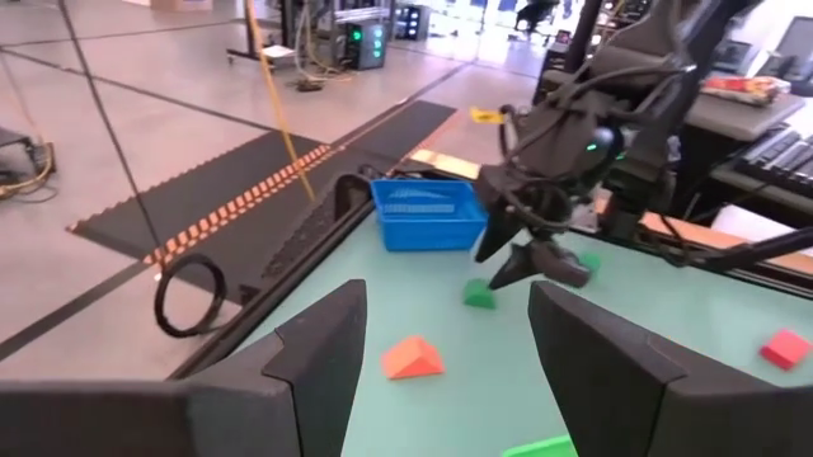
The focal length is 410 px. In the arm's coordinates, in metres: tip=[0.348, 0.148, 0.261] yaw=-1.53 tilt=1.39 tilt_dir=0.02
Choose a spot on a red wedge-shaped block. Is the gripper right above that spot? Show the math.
Red wedge-shaped block: at (413, 358)
Where the gripper would land: below the image
Error right in the image: about 0.018 m
Error up in the image: about 0.194 m
Image right, in the arm's axes = (cos(yaw), sin(yaw)) = (cos(-1.53), sin(-1.53)) = (0.041, -0.999)
Image up, in the arm's axes = (-sin(yaw), cos(yaw)) = (0.999, 0.041)
Move = error right * image right + error up * image up = 0.018 * (0.041, -0.999) + 0.194 * (0.999, 0.041) = (0.195, -0.010) m
Target = tip + move = (0.348, 0.148) + (0.195, -0.010) = (0.543, 0.138) m
Distance to move = sqrt(0.195^2 + (-0.010)^2) = 0.195 m
Lined up (within 0.02 m)? 0.195 >= 0.02, so no
